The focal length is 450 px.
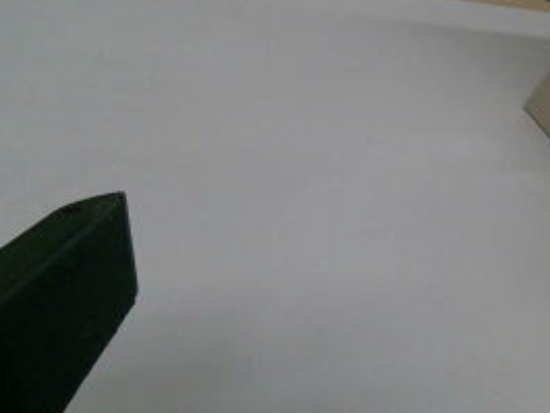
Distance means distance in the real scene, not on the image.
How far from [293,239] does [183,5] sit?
221 mm

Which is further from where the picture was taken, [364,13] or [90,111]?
[364,13]

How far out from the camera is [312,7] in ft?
1.30

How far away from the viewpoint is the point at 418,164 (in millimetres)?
289

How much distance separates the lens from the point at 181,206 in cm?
22.8

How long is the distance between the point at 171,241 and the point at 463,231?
16.6 cm

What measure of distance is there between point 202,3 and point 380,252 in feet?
0.81

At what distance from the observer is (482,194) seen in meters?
0.28

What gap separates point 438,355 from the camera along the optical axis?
203mm

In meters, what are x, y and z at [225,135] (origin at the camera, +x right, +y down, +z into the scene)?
(-0.028, -0.041, 0.267)

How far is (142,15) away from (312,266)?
8.85 inches

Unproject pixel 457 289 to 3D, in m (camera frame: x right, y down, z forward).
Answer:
(0.097, 0.044, 0.230)

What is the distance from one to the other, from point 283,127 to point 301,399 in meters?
0.16

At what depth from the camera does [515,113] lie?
36.3 cm

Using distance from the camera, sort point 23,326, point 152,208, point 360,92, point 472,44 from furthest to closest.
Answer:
point 472,44, point 360,92, point 152,208, point 23,326

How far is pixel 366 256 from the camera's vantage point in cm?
23.2

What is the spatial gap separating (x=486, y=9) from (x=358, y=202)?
1.272 ft

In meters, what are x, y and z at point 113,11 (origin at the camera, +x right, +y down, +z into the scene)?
(-0.111, -0.135, 0.323)

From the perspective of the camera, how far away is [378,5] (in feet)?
1.42

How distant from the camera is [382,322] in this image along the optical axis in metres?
0.21

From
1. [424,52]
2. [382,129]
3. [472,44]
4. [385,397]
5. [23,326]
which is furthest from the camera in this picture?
[472,44]

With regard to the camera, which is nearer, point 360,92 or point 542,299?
point 542,299
